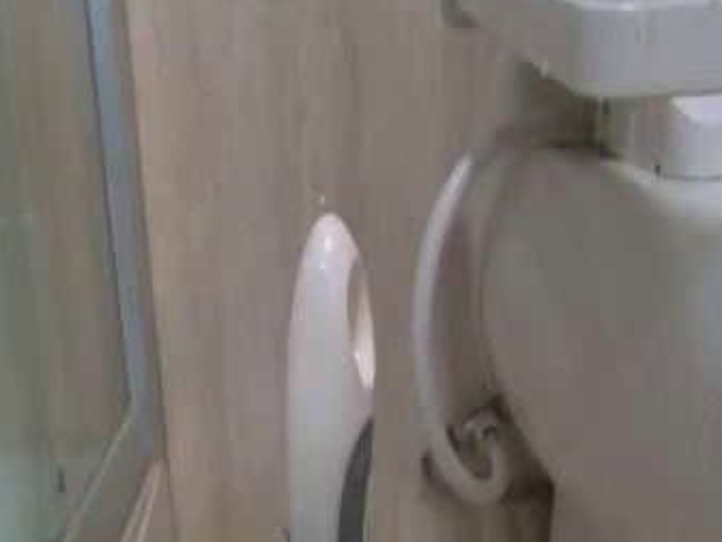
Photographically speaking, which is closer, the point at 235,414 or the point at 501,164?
the point at 501,164

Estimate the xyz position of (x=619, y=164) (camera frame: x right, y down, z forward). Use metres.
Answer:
(0.139, -0.042, 0.400)

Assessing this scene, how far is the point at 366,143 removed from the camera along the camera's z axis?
69.9cm

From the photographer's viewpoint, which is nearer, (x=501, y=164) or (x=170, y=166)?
(x=501, y=164)

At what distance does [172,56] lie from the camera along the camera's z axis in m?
0.69

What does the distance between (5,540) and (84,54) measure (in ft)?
1.13

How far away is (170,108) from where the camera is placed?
69.3 cm

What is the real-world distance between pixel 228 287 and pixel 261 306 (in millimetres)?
36

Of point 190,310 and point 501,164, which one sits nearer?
point 501,164

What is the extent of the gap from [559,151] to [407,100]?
250 mm

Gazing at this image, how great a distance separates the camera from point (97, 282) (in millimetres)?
690

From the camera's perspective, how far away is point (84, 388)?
67.8cm

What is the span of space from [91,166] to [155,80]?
0.09 meters

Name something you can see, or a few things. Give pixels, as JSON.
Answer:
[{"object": "toilet brush", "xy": [329, 405]}, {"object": "white hose", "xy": [428, 377]}]

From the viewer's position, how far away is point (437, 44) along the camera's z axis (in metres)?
0.69

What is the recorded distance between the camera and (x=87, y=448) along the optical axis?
0.67 m

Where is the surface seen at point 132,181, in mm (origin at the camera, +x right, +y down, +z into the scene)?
(-232, -67, 697)

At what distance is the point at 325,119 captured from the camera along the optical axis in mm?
697
